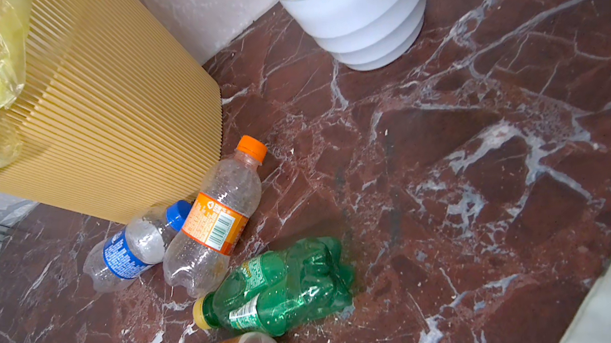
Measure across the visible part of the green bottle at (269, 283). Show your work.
Physical size: about 6.3 cm
Edges: (258, 256), (288, 329)
Size in pixels = sqrt((288 - 258)^2 + (329 - 256)^2) = 79 px
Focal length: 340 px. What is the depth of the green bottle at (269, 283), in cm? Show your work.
Depth = focal length * physical size / size in pixels = 340 * 6.3 / 79 = 27.1 cm
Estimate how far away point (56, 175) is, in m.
0.332
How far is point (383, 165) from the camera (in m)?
0.300
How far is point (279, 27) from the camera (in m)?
0.457
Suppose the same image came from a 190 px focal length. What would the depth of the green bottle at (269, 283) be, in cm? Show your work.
Depth = focal length * physical size / size in pixels = 190 * 6.3 / 79 = 15.2 cm
